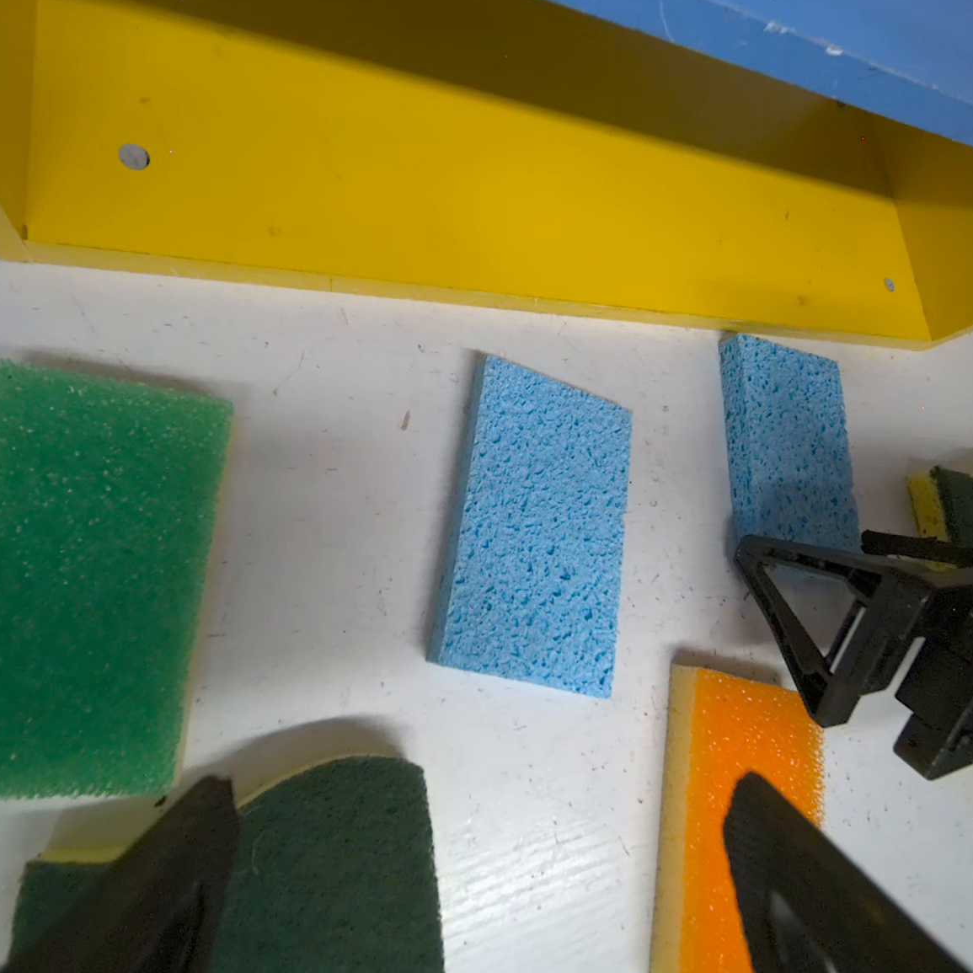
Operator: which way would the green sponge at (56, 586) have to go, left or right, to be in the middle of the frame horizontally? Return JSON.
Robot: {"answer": "right"}
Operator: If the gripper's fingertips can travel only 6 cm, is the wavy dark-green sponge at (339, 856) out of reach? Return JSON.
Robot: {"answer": true}
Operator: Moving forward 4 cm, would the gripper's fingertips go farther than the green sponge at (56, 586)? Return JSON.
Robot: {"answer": false}
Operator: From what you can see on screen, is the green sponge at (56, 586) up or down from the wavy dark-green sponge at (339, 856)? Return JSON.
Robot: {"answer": "up"}
